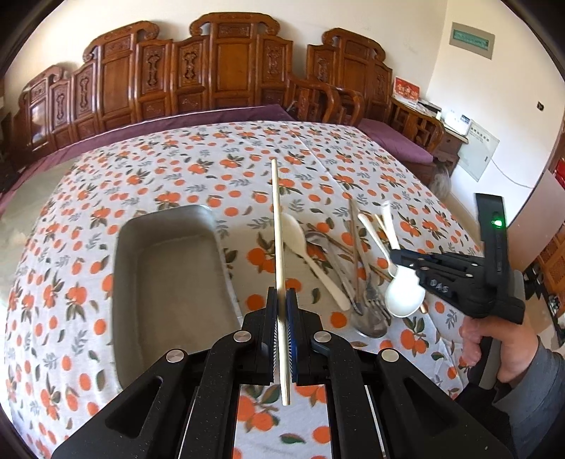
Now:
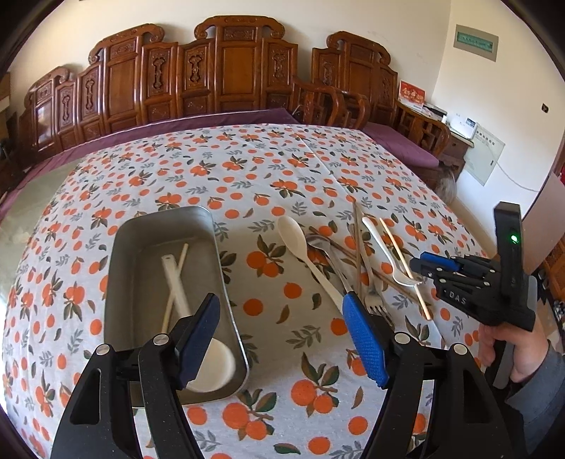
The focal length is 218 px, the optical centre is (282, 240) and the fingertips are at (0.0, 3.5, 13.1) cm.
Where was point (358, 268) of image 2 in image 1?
[355, 263]
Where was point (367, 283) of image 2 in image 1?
[365, 278]
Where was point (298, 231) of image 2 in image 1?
[297, 228]
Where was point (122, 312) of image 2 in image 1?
[125, 311]
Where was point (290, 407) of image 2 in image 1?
[294, 398]
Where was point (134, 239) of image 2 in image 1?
[135, 238]
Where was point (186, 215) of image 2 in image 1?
[188, 213]
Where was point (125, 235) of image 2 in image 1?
[127, 234]
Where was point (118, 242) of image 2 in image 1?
[120, 242]
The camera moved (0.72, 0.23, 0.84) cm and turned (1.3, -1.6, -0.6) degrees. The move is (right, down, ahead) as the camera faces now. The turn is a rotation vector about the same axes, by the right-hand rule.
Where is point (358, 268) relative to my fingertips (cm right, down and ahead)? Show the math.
Match in image 1: (355, 263)
Lens distortion: small
Corrected for the turn = (355, 263) rotated by (-1.3, 1.6, 0.6) degrees = (362, 269)
Parallax in x = 362 - 358 = 4 px, too small to triangulate
Depth ≈ 27.1 cm
Right of the camera ≈ 9.9 cm
Down from the camera ≈ 3.7 cm
From the fingertips = (right, down, depth) - fingertips = (9.9, 3.7, 27.1) - (0.0, 3.5, 13.1) = (9.9, 0.2, 14.0) cm
Between the fingers? no
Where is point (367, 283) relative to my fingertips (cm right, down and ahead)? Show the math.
Match in image 1: (365, 278)
Lens distortion: small
Corrected for the turn = (365, 278) rotated by (-1.3, 1.6, 0.6) degrees = (372, 284)
Parallax in x = 372 - 367 = 5 px, too small to triangulate
Depth ≈ 26.1 cm
Right of the camera ≈ 11.0 cm
Down from the camera ≈ 5.6 cm
From the fingertips = (right, down, depth) - fingertips = (11.0, 5.6, 26.1) - (0.0, 3.5, 13.1) = (11.0, 2.1, 13.0) cm
Between the fingers? no
